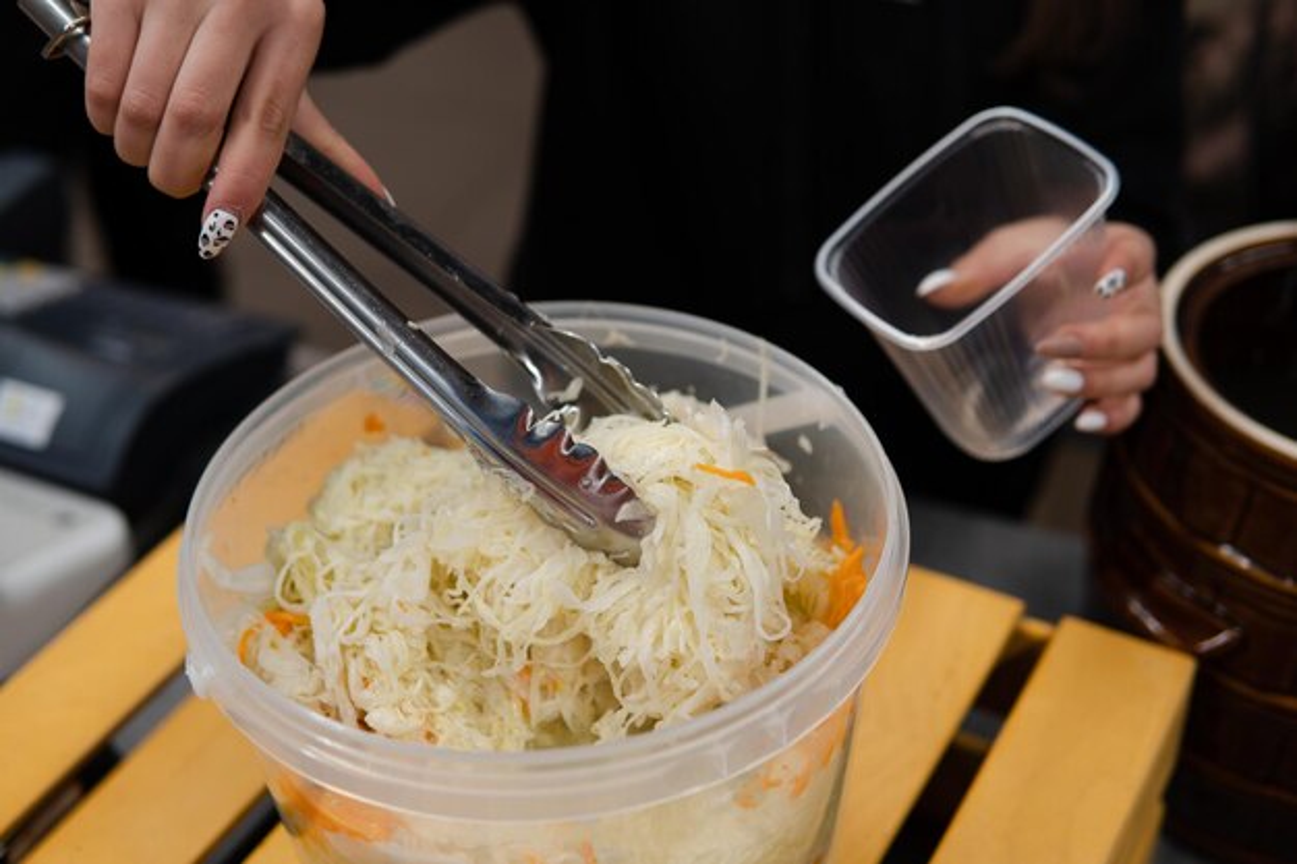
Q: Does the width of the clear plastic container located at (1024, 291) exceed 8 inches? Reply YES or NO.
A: NO
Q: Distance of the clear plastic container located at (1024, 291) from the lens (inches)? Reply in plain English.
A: Roughly 29.0 inches.
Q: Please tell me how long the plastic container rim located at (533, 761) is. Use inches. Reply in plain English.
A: Somewhere around 7.9 inches.
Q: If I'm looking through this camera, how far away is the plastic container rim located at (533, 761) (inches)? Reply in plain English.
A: Its depth is about 22.2 inches.
